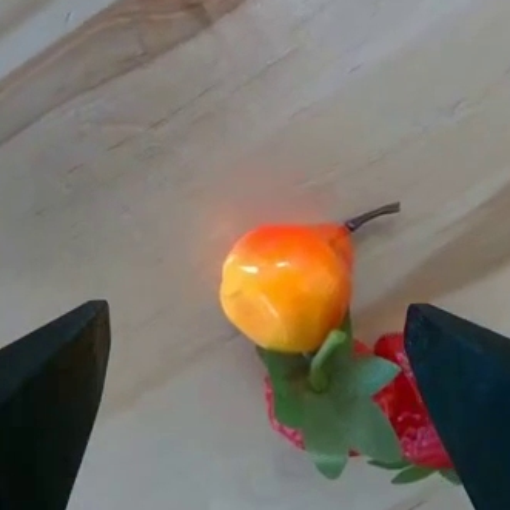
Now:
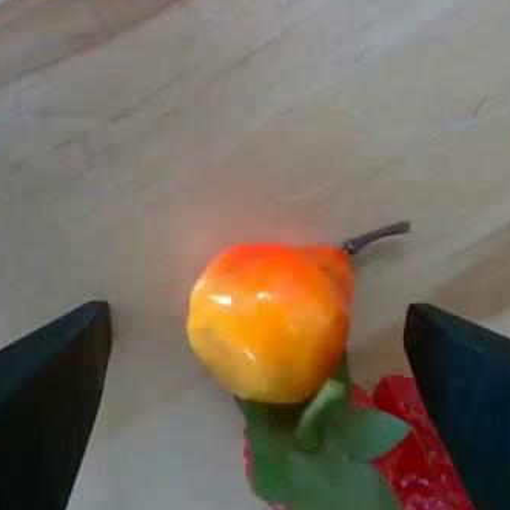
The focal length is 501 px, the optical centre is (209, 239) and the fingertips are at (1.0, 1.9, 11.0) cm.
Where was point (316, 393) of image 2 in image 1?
[324, 341]
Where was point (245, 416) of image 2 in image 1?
[266, 363]
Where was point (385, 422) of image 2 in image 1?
[381, 364]
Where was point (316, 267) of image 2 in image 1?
[324, 242]
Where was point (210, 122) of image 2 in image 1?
[234, 125]
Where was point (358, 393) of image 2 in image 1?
[359, 346]
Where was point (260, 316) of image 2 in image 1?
[279, 282]
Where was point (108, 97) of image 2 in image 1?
[149, 108]
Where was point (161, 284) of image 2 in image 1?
[195, 261]
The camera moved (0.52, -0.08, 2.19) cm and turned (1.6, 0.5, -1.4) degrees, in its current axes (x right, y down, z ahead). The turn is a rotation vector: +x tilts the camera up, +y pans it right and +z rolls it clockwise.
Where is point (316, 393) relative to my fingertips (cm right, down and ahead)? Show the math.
Same point in image 1: (324, 341)
Lens distortion: small
Corrected for the turn = (324, 341) rotated by (-1.6, -0.5, 1.4) degrees = (317, 358)
Disparity in y = 358 - 393 = -35 px
Pixels from centre = 358 - 239 = 119 px
Depth = (focal length * move down - pixels from centre * move ahead) / disparity = (501 * (-0.08) - 119 * 2.19) / (-35) = (-40.08 - 260.61) / (-35) = -300.69 / (-35) = 8.6 cm
Right of the camera = (x - centre x) * depth / focal length = (316 - 209) * 8.6 / 501 = 1.8 cm
Down from the camera = (y - centre y) * depth / focal length = (393 - 239) * 8.6 / 501 = 2.6 cm
From the fingertips = (right, down, depth) - fingertips = (1.8, 2.6, 8.6) - (1.0, 1.9, 11.0) = (0.8, 0.7, -2.4) cm
Would the fingertips close on that exact spot? yes
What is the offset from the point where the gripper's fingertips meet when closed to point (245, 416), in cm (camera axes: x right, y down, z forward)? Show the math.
Same point in image 1: (266, 363)
Lens distortion: small
Corrected for the turn = (266, 363) rotated by (-1.6, -0.5, 1.4) degrees = (259, 379)
Disparity in y = 379 - 416 = -37 px
Pixels from centre = 379 - 239 = 140 px
Depth = (focal length * move down - pixels from centre * move ahead) / disparity = (501 * (-0.08) - 140 * 2.19) / (-37) = (-40.08 - 306.6) / (-37) = -346.68 / (-37) = 9.4 cm
Right of the camera = (x - centre x) * depth / focal length = (245 - 209) * 9.4 / 501 = 0.7 cm
Down from the camera = (y - centre y) * depth / focal length = (416 - 239) * 9.4 / 501 = 3.3 cm
From the fingertips = (right, down, depth) - fingertips = (0.7, 3.3, 9.4) - (1.0, 1.9, 11.0) = (-0.3, 1.4, -1.6) cm
Would the fingertips close on that exact spot? yes
